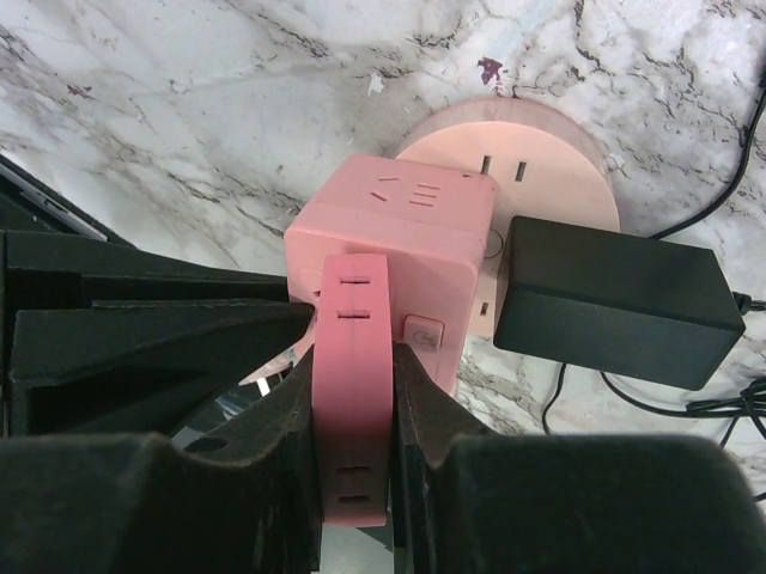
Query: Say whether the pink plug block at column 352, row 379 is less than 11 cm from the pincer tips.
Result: Yes.
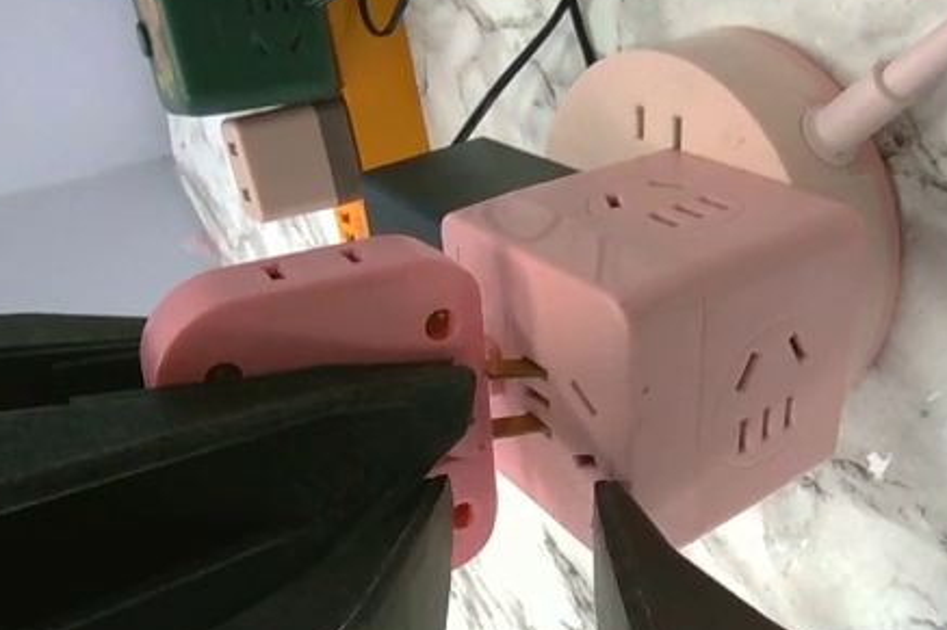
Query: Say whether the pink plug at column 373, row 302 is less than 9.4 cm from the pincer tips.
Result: Yes.
